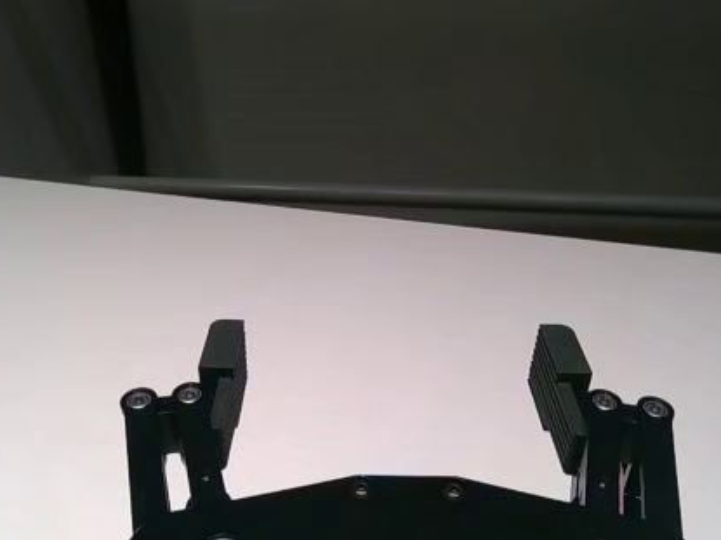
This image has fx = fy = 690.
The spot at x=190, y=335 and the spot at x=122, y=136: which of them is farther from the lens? the spot at x=122, y=136
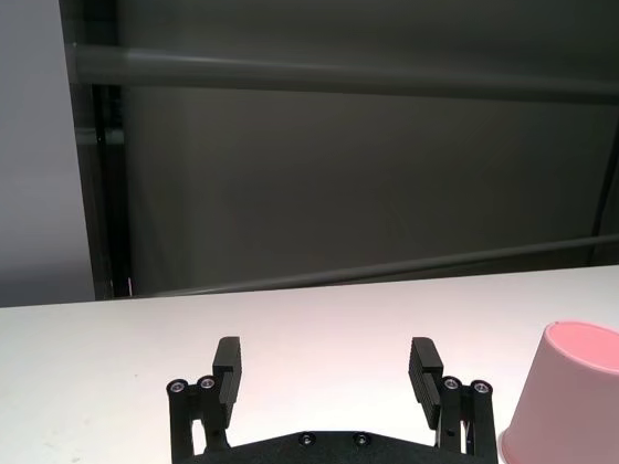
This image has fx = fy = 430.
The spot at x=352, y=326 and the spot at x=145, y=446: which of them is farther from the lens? the spot at x=352, y=326
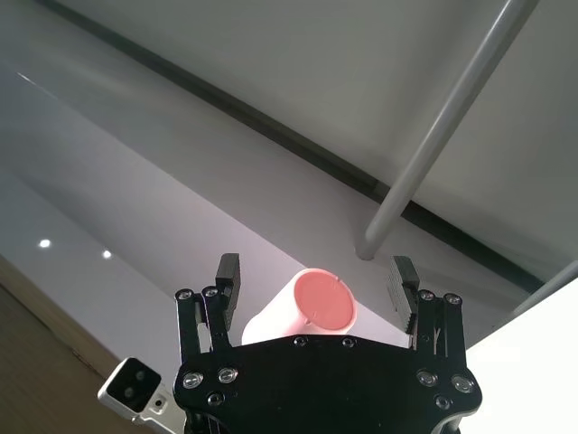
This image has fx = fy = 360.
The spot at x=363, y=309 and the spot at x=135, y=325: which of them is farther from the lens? the spot at x=135, y=325
